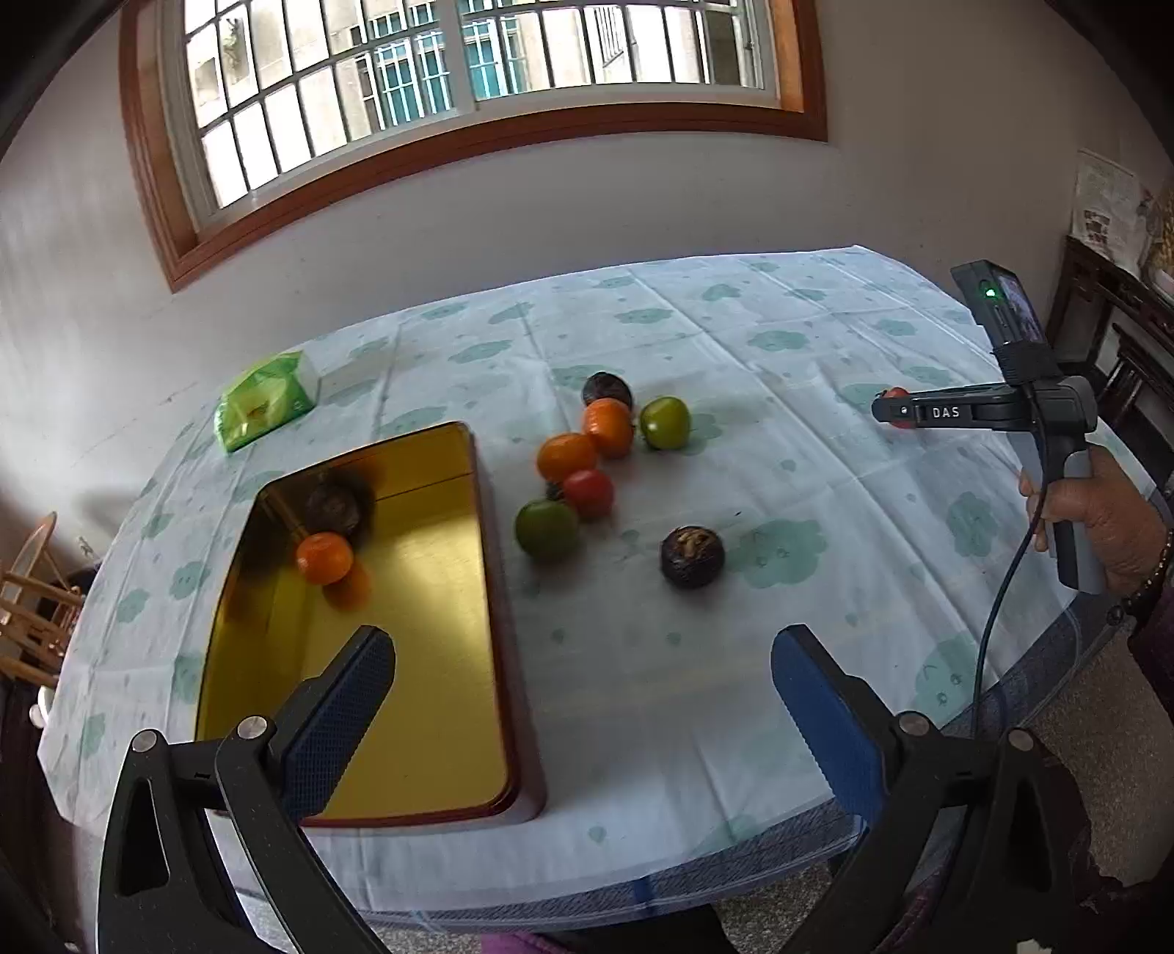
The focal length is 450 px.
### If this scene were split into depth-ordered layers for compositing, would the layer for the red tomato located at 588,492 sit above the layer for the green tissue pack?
yes

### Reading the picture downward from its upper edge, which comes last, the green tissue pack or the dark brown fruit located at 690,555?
the dark brown fruit

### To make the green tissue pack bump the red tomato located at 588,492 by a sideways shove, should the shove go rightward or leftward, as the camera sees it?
rightward

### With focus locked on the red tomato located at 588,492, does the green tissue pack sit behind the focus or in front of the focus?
behind the focus

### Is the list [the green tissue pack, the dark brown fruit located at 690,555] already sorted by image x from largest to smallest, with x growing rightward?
no

